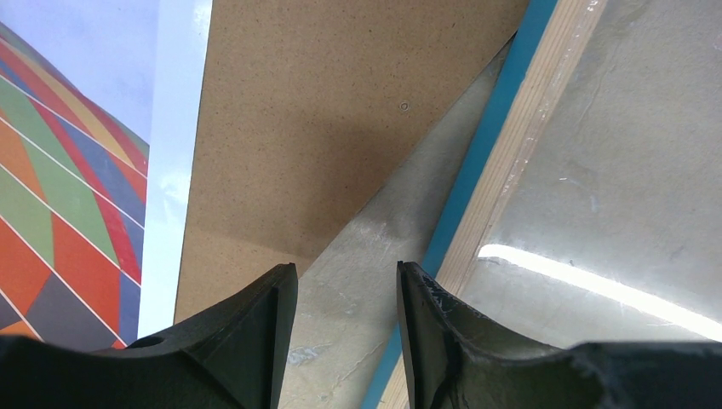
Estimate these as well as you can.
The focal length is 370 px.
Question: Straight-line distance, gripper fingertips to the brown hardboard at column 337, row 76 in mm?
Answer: 74mm

